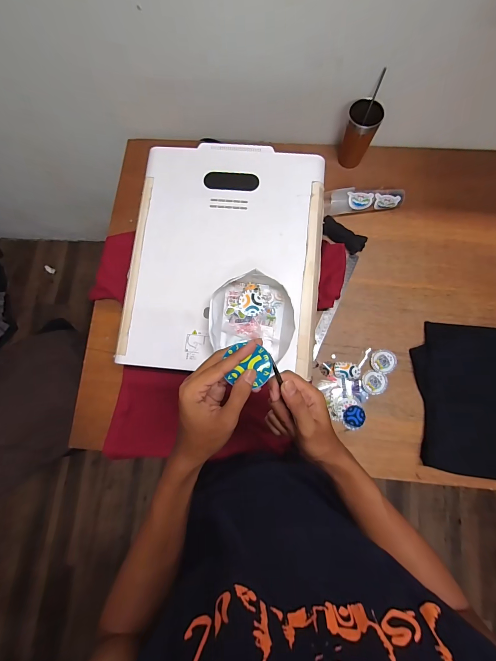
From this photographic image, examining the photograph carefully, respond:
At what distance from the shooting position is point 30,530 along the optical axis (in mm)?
1435

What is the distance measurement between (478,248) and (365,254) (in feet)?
0.961

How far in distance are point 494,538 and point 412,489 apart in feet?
1.402

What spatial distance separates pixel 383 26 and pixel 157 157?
61.7cm

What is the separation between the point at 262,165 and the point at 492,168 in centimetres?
62.0

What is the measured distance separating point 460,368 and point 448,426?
143 millimetres

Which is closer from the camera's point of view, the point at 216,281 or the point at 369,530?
the point at 369,530

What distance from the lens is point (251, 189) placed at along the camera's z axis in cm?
64.8

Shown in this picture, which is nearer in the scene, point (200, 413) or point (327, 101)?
point (200, 413)

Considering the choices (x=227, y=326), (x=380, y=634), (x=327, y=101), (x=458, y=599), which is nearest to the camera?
(x=380, y=634)

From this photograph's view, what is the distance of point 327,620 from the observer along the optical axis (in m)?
0.247

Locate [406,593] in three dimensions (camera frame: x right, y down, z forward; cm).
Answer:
(15.2, 25.3, 28.1)

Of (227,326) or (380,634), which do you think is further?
(227,326)

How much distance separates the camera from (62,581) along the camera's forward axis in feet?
4.470

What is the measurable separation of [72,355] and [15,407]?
0.781 ft

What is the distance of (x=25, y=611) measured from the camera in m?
1.365

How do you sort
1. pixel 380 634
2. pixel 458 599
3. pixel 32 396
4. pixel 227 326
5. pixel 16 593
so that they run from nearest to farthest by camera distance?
pixel 380 634, pixel 458 599, pixel 227 326, pixel 32 396, pixel 16 593

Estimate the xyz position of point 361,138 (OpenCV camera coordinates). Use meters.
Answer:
(0.287, -0.487, 0.743)

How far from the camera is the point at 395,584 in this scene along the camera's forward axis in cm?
29.1

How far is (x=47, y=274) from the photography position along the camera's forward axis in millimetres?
1704

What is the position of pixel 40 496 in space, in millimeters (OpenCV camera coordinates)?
(-1025, 818, 1444)

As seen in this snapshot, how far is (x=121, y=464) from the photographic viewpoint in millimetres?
1478

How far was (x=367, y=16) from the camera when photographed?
67.1 cm
